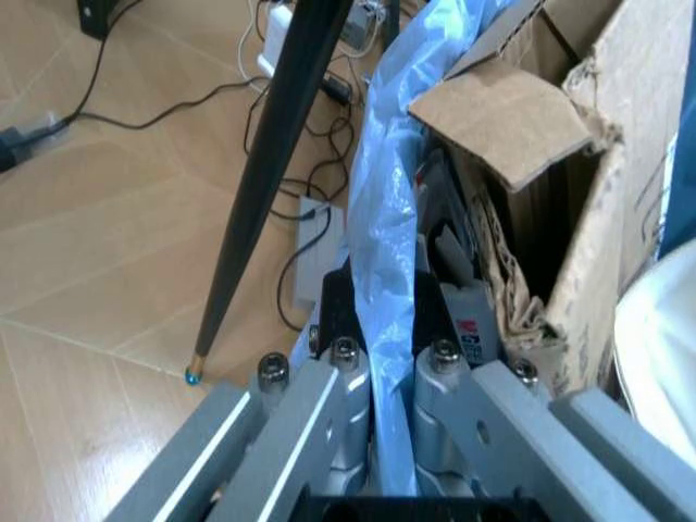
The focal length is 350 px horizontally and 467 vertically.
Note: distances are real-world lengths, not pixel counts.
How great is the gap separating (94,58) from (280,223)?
2.071 feet

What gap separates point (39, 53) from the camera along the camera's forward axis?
0.930 m

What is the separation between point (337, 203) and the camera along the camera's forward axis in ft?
3.647

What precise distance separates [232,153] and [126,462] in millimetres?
653

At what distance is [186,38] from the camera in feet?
3.815

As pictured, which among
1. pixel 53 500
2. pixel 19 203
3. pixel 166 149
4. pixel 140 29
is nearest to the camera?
pixel 53 500

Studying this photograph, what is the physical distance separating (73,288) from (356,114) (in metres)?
0.970

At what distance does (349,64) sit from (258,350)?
101.7cm

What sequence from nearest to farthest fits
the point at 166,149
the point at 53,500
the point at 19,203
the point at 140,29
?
the point at 53,500
the point at 19,203
the point at 166,149
the point at 140,29

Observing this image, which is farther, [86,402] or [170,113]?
[170,113]

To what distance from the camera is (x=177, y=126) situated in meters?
1.006

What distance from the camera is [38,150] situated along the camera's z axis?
82.5 cm

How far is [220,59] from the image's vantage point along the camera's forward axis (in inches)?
46.58

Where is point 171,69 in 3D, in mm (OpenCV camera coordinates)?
(-540, -458, 1085)

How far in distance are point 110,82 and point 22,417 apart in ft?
2.263

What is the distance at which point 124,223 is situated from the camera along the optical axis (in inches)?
32.73

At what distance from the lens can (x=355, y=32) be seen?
152.3cm

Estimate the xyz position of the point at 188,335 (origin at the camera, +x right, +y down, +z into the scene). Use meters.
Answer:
(-0.349, 0.115, 0.782)

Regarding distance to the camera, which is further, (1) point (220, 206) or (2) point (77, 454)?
(1) point (220, 206)

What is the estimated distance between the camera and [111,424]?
0.661 meters

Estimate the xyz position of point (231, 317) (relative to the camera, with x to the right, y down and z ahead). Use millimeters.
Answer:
(-271, 89, 833)

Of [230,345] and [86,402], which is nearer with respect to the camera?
[86,402]

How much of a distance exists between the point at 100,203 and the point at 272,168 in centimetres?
63.8
